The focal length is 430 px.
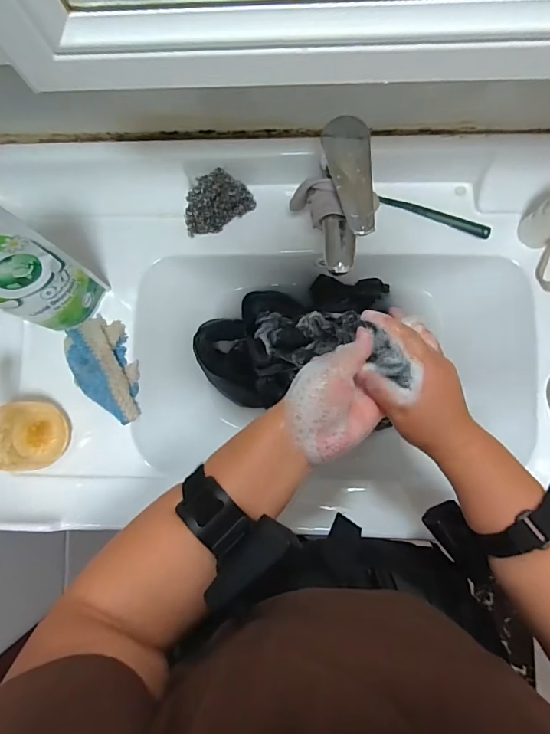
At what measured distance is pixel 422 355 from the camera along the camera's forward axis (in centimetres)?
35.6

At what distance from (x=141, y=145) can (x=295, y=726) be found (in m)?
0.576

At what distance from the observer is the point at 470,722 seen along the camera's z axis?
8.98 inches

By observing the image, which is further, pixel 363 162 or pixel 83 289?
pixel 83 289

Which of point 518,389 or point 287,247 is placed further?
point 287,247

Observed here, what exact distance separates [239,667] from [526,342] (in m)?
0.482

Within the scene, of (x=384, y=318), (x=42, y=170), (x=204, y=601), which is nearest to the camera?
(x=204, y=601)

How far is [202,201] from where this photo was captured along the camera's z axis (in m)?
0.502

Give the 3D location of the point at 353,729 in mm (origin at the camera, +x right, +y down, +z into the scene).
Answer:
(39, 180, 213)

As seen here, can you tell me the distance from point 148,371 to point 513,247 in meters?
0.487

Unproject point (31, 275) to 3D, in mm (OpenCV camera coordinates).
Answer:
(-251, -94, 441)

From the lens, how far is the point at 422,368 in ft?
1.164

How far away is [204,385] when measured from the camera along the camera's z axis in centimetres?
59.9

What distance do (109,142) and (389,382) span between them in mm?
443

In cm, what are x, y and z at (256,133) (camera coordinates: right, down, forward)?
(-2.1, -27.7, 50.8)

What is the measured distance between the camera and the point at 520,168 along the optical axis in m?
0.516

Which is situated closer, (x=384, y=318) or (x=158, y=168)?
(x=384, y=318)

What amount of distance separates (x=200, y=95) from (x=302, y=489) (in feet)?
1.520

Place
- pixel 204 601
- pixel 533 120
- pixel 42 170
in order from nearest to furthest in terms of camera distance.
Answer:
pixel 204 601
pixel 533 120
pixel 42 170

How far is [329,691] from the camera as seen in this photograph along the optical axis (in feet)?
0.761

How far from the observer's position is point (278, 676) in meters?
0.237

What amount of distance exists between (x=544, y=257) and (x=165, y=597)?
0.553 metres

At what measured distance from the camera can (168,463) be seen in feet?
1.816
